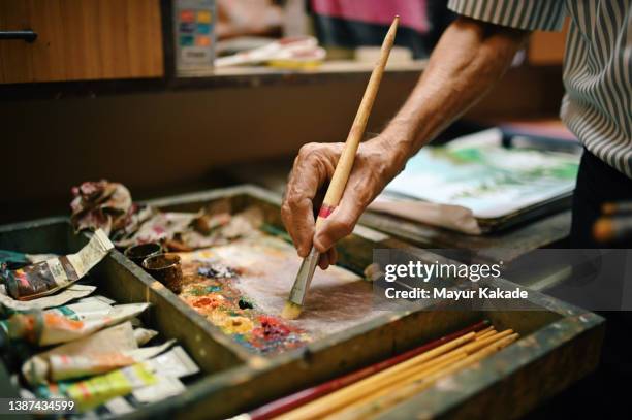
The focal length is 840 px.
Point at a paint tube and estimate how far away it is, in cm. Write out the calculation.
Location: (125, 381)
Endpoints: (38, 395), (195, 366)
Size in the image = √((195 - 38)² + (395 - 366)²) = 160 px
Actual size ≈ 13.5 cm
Depth = focal length × actual size / size in the image = 840 × 13.5 / 160 = 70.9 cm
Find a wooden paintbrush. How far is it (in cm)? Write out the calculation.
Location: (341, 175)
Endpoints: (289, 318), (399, 17)
Size in the image = √((399 - 289)² + (318 - 17)²) = 320 px
Actual size ≈ 32.1 cm
Depth = focal length × actual size / size in the image = 840 × 32.1 / 320 = 84.3 cm
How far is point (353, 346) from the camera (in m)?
0.728
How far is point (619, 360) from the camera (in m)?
0.934
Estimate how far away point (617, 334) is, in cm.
94.3
